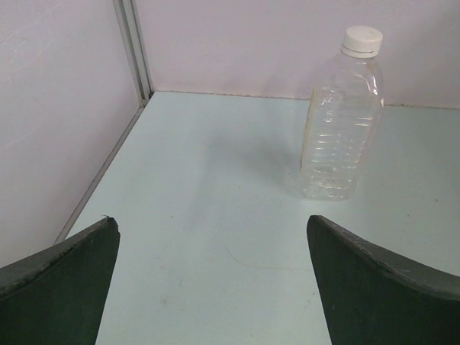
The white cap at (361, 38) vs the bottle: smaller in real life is the white cap.
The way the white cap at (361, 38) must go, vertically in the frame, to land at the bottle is down.
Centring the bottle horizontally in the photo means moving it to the left.
